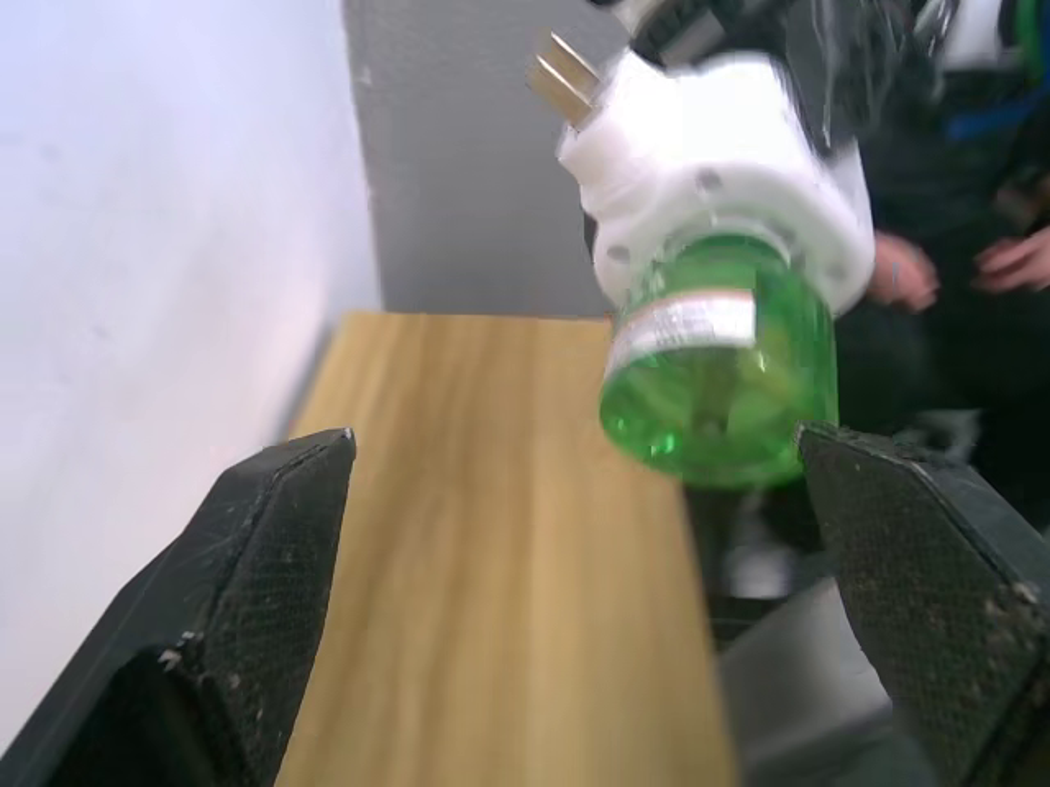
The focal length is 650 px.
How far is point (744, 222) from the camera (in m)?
0.12
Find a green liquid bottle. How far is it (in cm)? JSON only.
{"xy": [719, 368], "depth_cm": 11.0}
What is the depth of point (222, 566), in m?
0.06
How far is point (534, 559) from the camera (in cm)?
41.7
